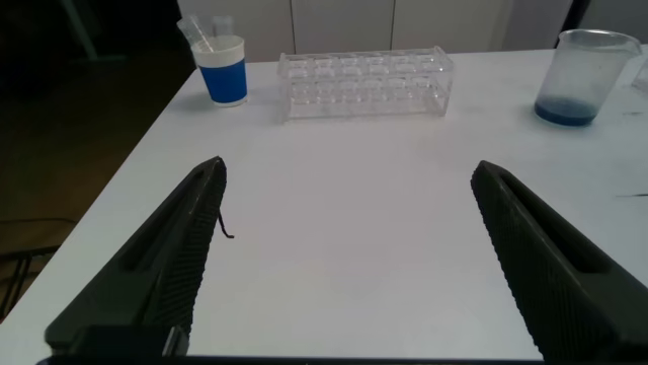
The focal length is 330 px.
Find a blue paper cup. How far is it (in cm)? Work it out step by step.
Pixel: (221, 64)
Edges: (217, 37), (222, 106)
Span in the image = √((222 − 217)² + (106 − 37)²) = 69 px
Physical span ≈ 10.4 cm
Distance from the camera = focal length × physical span ÷ span in the image = 330 × 10.4 ÷ 69 = 49.7 cm
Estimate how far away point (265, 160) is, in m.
0.411
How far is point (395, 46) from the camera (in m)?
1.327
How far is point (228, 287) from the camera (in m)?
0.280
